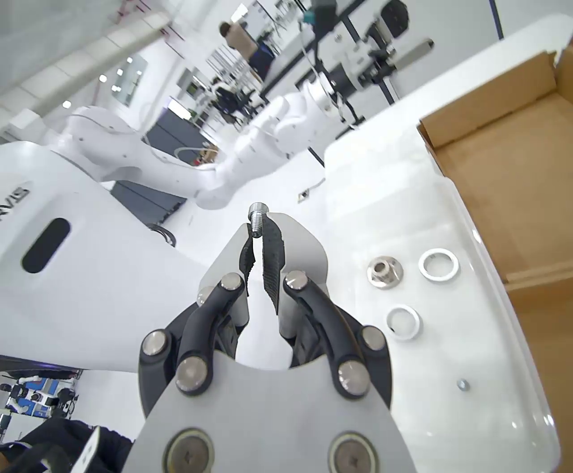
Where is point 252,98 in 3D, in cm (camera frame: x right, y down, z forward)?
(-42.7, -233.8, 382.8)

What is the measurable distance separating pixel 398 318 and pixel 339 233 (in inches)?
7.77

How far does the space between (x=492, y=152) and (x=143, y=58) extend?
23.709 ft

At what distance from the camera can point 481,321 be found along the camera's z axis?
0.236m

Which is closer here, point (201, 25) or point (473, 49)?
point (473, 49)

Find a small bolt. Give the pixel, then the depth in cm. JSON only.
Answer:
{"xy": [257, 218], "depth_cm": 12.9}

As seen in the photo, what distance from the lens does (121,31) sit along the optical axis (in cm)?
462.7

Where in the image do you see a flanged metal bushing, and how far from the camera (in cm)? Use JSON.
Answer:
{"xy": [384, 271], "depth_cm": 33.3}

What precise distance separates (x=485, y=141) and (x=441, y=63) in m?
0.563

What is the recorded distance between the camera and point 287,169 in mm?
2357

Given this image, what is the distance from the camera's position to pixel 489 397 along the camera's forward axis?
0.652ft

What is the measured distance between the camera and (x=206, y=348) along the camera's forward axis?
6.4 centimetres

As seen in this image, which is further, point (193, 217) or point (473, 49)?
point (193, 217)

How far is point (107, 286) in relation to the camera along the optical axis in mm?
286

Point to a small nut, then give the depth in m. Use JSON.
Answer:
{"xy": [463, 384], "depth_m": 0.219}

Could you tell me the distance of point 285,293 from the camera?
8.5cm

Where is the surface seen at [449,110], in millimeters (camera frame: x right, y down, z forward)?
(302, -205, 351)

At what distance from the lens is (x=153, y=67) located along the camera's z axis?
5210mm

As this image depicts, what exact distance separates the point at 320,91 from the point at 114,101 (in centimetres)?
672.9
